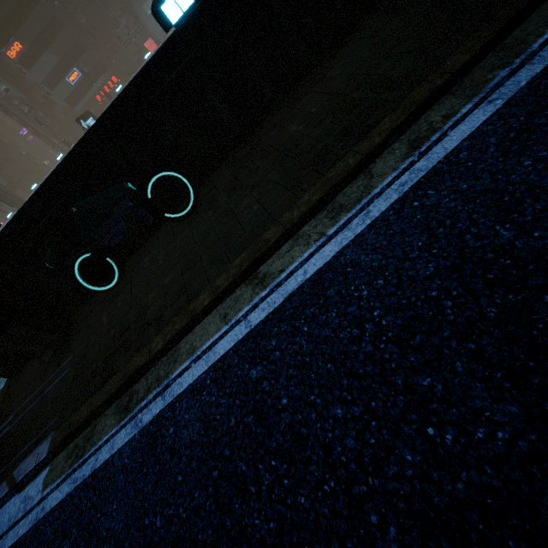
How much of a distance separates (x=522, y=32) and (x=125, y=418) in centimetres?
610

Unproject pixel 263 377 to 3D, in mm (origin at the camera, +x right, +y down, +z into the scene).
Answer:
(-97, 938, 2490)

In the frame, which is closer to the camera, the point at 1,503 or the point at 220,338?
the point at 220,338

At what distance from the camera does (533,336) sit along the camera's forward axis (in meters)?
1.56

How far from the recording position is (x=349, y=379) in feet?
6.66

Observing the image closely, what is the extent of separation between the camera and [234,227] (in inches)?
165

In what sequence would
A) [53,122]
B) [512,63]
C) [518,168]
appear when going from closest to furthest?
[518,168]
[512,63]
[53,122]

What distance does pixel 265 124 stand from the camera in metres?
5.54

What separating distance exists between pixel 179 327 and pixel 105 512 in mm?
1964

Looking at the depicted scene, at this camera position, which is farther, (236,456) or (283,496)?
(236,456)

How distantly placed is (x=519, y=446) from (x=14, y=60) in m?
59.6

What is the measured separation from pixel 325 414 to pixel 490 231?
1.78 metres

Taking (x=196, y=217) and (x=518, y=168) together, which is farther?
(x=196, y=217)

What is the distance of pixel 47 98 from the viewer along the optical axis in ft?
141

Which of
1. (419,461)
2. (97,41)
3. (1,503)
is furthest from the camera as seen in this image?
(97,41)

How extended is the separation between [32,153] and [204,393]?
90.4 meters

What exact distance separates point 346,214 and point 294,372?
1697 mm

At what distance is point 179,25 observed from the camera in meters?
4.49

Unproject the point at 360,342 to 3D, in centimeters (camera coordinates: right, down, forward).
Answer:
(67, 53, 212)

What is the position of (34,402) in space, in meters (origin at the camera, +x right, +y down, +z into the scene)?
(-4.59, 2.47, 5.26)

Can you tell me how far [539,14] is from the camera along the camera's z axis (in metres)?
2.78

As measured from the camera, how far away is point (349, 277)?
2486 mm

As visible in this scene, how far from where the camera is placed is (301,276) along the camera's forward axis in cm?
284
